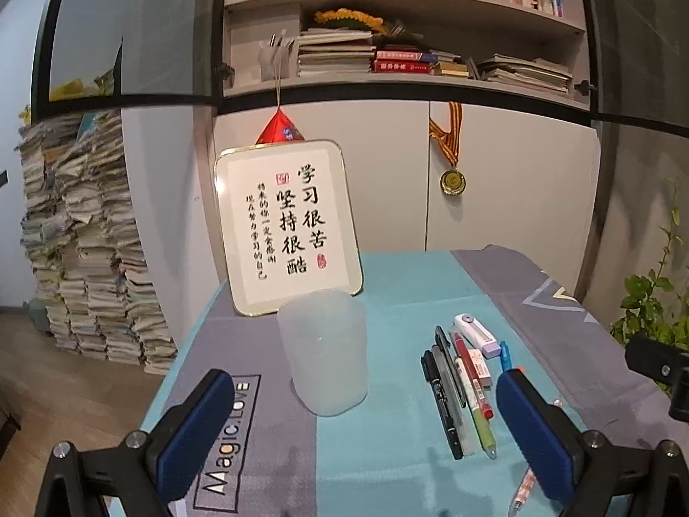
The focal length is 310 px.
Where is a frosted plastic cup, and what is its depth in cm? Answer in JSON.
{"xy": [340, 374], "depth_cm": 25.1}
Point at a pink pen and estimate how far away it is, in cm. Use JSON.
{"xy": [522, 490], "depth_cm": 18.4}
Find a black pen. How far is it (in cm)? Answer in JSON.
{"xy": [428, 365], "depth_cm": 32.2}
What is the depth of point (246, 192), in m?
0.405
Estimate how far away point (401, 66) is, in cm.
60.5
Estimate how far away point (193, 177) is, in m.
0.619
